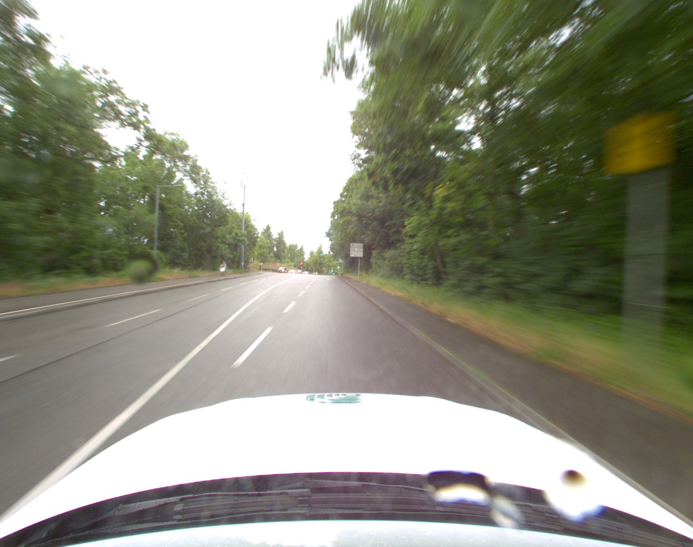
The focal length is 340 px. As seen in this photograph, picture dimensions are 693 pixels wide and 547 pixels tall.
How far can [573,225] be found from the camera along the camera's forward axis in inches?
288

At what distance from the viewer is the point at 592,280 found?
653cm

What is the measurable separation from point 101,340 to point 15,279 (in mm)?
11982

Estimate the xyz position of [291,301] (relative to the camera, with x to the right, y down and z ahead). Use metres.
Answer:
(-2.29, 1.13, 13.81)

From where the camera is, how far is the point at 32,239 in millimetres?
14974

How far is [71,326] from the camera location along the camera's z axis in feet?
26.9

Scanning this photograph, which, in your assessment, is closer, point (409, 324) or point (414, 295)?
point (409, 324)

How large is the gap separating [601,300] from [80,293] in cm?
1910

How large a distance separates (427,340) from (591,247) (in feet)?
12.7

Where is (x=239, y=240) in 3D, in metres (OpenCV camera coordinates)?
(-18.08, -5.43, 56.47)

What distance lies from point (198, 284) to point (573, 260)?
24.4 m

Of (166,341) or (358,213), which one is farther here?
(358,213)

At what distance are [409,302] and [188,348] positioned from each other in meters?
8.61

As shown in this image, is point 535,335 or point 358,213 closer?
point 535,335

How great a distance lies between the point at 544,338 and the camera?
562cm

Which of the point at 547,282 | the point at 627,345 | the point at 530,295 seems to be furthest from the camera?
the point at 530,295

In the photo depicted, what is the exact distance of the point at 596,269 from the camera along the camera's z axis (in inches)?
253

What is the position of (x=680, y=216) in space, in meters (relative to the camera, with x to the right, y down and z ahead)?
(5.47, -0.94, 5.94)

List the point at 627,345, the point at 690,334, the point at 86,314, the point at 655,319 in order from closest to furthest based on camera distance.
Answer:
the point at 627,345 → the point at 690,334 → the point at 655,319 → the point at 86,314

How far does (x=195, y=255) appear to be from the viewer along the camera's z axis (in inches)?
1587

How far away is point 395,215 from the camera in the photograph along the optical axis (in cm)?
3096

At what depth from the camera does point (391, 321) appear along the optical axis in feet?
30.1

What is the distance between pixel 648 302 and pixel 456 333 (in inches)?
120
